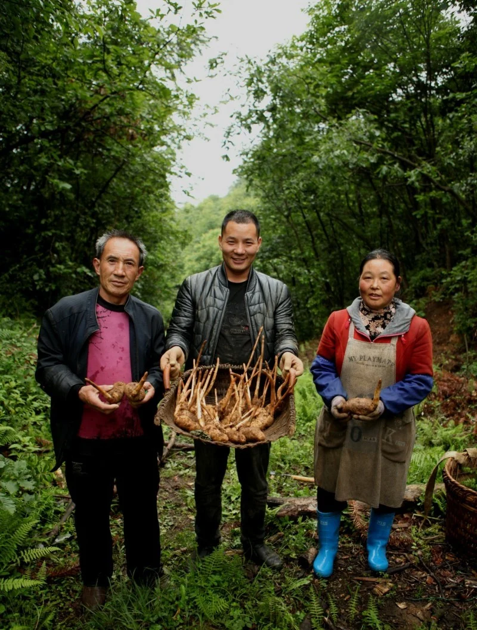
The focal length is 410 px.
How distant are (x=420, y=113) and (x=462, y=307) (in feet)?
16.2

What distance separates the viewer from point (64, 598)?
2697mm

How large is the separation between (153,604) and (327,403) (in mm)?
1671

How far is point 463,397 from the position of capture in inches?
229

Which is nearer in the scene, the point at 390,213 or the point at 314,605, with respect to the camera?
the point at 314,605

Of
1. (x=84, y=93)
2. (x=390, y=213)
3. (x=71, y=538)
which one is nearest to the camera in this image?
(x=71, y=538)

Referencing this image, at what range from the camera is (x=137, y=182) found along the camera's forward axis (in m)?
9.55

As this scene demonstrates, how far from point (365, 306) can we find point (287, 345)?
592 mm

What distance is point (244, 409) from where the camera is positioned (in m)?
2.97

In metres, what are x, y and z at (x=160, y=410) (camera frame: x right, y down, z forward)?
(-0.45, 0.56, 2.38)

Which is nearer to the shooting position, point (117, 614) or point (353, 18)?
point (117, 614)

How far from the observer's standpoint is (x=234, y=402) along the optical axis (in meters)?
3.05

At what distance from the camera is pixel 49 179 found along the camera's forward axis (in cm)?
648

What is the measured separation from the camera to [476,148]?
245 inches

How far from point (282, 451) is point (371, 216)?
32.6 feet

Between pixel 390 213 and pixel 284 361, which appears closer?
pixel 284 361

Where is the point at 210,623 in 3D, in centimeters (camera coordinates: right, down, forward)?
(-17, 187, 249)

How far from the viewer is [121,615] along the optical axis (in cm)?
245

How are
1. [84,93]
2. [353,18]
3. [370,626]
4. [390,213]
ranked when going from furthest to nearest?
[390,213] → [353,18] → [84,93] → [370,626]

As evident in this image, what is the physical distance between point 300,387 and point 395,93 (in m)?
7.60

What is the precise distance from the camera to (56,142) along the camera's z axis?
6.92 meters

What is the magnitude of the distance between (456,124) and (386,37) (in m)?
3.07

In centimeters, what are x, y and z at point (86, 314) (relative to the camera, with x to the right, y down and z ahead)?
(-91, 0, 244)
